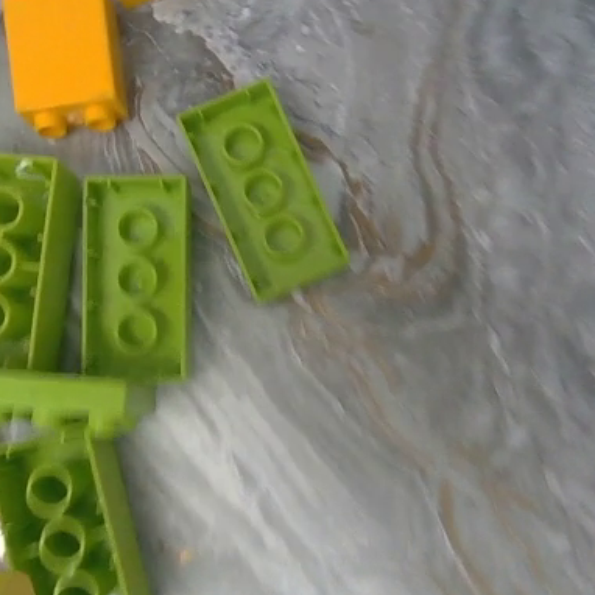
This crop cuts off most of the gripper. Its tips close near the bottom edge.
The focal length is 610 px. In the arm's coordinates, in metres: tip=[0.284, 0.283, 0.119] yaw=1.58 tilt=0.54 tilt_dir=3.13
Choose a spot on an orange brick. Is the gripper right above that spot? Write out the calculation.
Orange brick: at (64, 58)
Where the gripper would land: (317, 506)
Offset right in the image ≈ -0.076 m
Offset up in the image ≈ 0.142 m
Image right, in the arm's axes = (cos(yaw), sin(yaw)) = (cos(1.58), sin(1.58)) = (-0.009, 1.000)
Image up, in the arm's axes = (-sin(yaw), cos(yaw)) = (-1.000, -0.009)
Move = offset right × image right + offset up × image up = -0.076 × (-0.009, 1.000) + 0.142 × (-1.000, -0.009) = (-0.141, -0.077) m
Target = tip + move = (0.284, 0.283) + (-0.141, -0.077) = (0.143, 0.206) m
Length of the move = √((-0.141)² + (-0.077)²) = 0.161 m
Lined up (within 0.02 m)? 0.161 ≥ 0.02, so no
